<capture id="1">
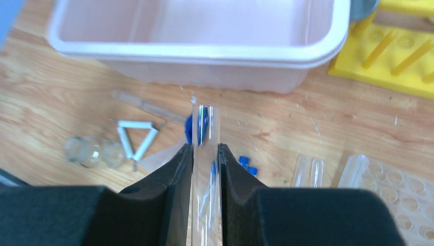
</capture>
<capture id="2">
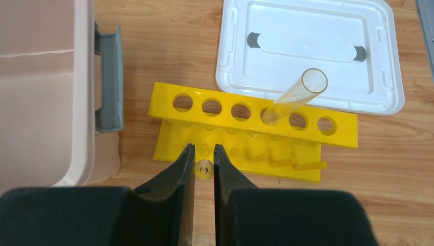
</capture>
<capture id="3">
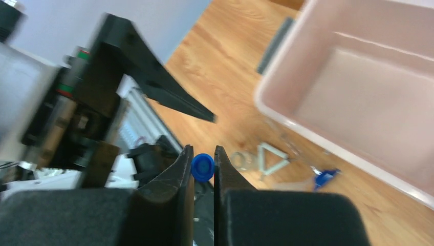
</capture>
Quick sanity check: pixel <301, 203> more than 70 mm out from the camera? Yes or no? no
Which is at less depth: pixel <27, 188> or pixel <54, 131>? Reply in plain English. Of pixel <27, 188> and pixel <54, 131>, the shallower in depth is pixel <54, 131>.
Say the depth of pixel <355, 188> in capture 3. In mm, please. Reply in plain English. Pixel <355, 188> in capture 3 lies at roughly 382 mm from the camera.
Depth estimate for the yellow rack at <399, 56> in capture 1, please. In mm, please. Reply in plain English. The distance between the lens and the yellow rack at <399, 56> in capture 1 is 264 mm.
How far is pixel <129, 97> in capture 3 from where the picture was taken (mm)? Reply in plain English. Pixel <129, 97> in capture 3 lies at roughly 693 mm from the camera.
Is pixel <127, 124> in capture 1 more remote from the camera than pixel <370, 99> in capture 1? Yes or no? yes
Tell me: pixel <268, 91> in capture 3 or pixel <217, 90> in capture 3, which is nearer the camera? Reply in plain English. In the depth comparison of pixel <268, 91> in capture 3 and pixel <217, 90> in capture 3, the closer one is pixel <268, 91> in capture 3.
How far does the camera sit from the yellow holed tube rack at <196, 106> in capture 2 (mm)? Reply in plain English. Looking through the camera, the yellow holed tube rack at <196, 106> in capture 2 is about 236 mm away.
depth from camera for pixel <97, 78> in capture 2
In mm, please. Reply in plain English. Relative to the camera, pixel <97, 78> in capture 2 sits at a depth of 205 mm.
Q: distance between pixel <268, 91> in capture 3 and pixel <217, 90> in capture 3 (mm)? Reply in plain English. Taking depth into account, pixel <268, 91> in capture 3 and pixel <217, 90> in capture 3 are 199 mm apart.
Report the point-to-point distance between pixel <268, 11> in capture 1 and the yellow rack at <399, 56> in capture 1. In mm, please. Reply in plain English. The distance from pixel <268, 11> in capture 1 to the yellow rack at <399, 56> in capture 1 is 182 mm.
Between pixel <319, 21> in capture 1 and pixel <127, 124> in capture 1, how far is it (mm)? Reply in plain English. Pixel <127, 124> in capture 1 and pixel <319, 21> in capture 1 sit about 287 mm from each other.
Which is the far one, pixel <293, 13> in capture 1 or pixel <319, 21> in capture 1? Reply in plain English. Seen from the camera, of pixel <293, 13> in capture 1 and pixel <319, 21> in capture 1 the further one is pixel <293, 13> in capture 1.
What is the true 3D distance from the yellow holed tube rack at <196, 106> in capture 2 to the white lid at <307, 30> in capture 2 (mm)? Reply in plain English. The Euclidean distance from the yellow holed tube rack at <196, 106> in capture 2 to the white lid at <307, 30> in capture 2 measures 266 mm.
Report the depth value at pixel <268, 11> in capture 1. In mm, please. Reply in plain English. The z-distance from the camera to pixel <268, 11> in capture 1 is 334 mm.
